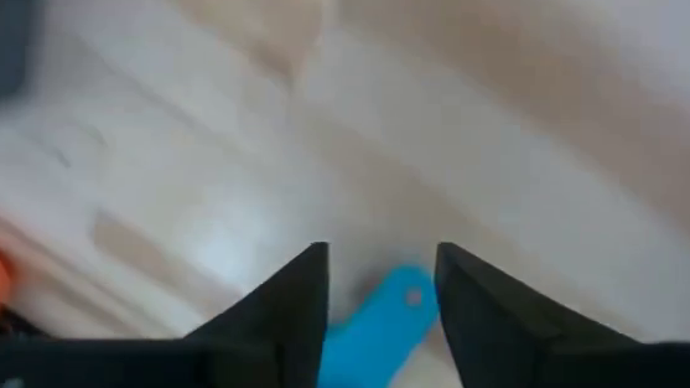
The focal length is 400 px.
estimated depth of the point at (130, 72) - 19.3 cm
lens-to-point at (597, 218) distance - 16.7 cm
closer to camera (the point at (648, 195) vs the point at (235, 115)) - the point at (648, 195)
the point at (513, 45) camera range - 14.4 cm
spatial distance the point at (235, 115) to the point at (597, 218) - 16.7 cm
